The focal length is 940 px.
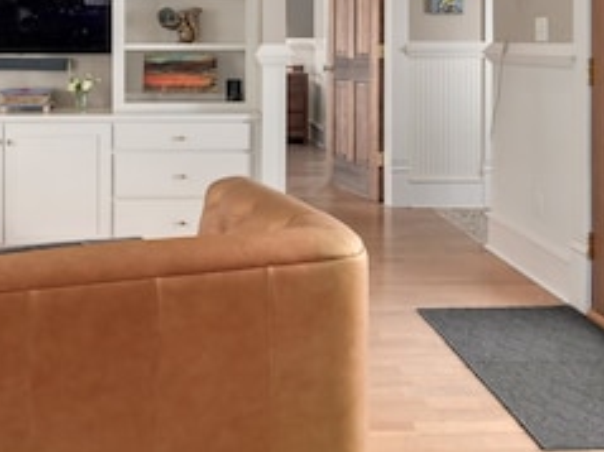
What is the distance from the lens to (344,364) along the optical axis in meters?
1.96

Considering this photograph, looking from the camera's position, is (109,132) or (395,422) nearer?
(395,422)

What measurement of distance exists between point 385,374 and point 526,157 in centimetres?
178

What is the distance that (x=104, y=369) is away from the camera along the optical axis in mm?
1721

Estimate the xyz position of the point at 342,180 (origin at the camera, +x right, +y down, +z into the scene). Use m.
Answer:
(0.30, -0.37, 7.51)

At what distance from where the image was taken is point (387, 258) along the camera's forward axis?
5.15 metres

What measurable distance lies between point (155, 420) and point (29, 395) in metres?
0.25

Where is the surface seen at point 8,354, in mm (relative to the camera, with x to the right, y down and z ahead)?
(-513, 226, 1630)

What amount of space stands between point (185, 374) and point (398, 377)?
5.67ft

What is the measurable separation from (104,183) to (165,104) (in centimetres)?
57

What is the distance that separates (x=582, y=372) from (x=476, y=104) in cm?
345

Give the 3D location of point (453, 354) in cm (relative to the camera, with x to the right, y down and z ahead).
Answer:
(54, 46, 368)

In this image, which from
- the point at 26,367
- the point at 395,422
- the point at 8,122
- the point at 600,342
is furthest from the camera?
the point at 8,122

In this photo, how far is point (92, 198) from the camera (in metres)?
4.89

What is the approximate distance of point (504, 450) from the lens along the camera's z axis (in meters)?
2.89

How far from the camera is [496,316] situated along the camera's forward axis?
165 inches

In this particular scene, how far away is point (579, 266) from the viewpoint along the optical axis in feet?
13.9

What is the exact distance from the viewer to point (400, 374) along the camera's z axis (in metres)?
3.45

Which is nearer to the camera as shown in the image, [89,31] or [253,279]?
[253,279]

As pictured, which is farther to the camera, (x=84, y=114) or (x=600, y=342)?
(x=84, y=114)

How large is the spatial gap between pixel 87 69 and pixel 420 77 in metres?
2.42

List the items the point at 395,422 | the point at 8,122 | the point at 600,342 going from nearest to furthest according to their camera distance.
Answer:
the point at 395,422 → the point at 600,342 → the point at 8,122

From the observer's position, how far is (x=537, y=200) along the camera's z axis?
185 inches
